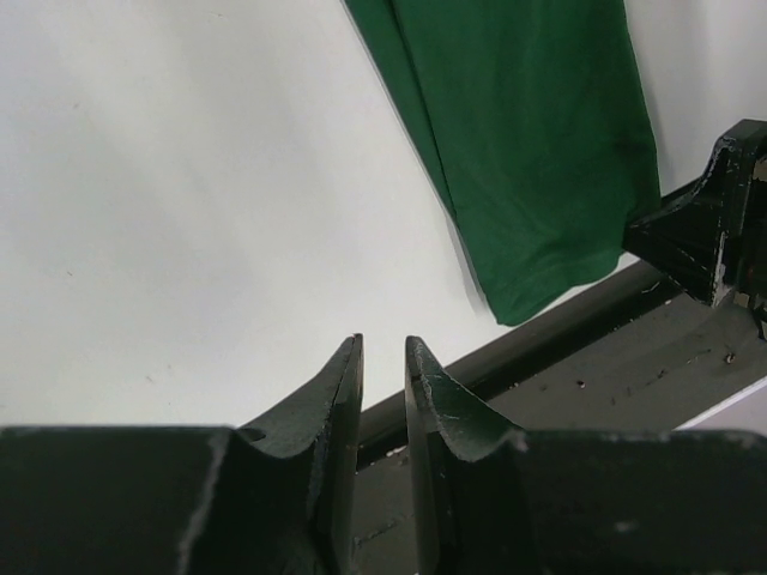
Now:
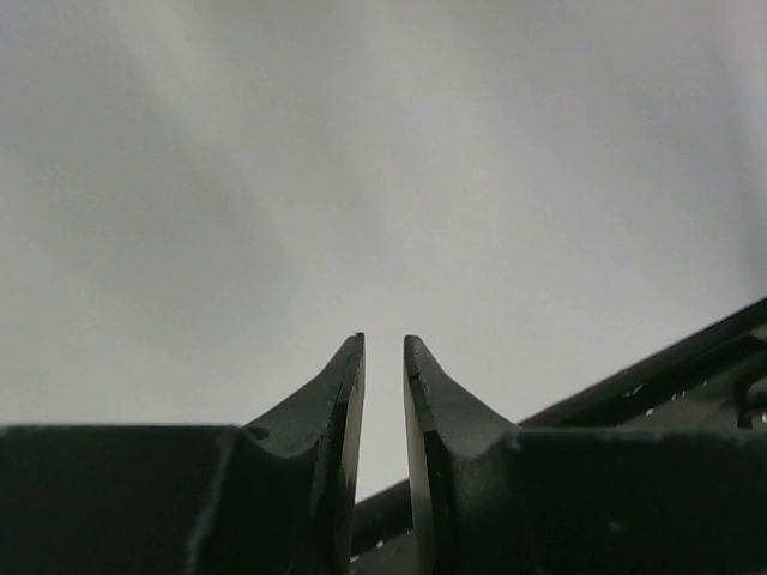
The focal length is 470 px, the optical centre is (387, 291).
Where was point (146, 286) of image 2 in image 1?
[223, 155]
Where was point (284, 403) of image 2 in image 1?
on the gripper
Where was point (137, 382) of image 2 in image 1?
[209, 252]
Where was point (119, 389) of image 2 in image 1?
[192, 259]
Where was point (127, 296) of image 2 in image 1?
[205, 164]
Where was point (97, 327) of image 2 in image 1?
[176, 195]
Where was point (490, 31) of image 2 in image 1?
out of view
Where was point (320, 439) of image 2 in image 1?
on the gripper
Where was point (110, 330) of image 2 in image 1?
[188, 197]
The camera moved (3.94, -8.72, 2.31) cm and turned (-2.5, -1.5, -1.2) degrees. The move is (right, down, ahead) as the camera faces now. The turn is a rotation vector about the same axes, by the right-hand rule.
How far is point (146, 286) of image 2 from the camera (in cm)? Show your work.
Same point in image 1: (223, 155)
Lens distortion: small
Corrected for the turn = (223, 155) rotated by (2.5, 1.5, 1.2) degrees = (238, 130)
Shift in y = 130 - 286 = -156 px
Pixels from centre = 130 - 291 = -161 px
Depth = (focal length × move down - pixels from centre × move ahead) / shift = (470 × (-8.72) - (-161) × 2.31) / (-156) = (-4098.4 - (-371.91)) / (-156) = -3726.49 / (-156) = 23.9 cm
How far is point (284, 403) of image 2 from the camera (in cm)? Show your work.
Same point in image 1: it moves with the camera, so can't triangulate
Depth by eye ≈ 9.3 cm
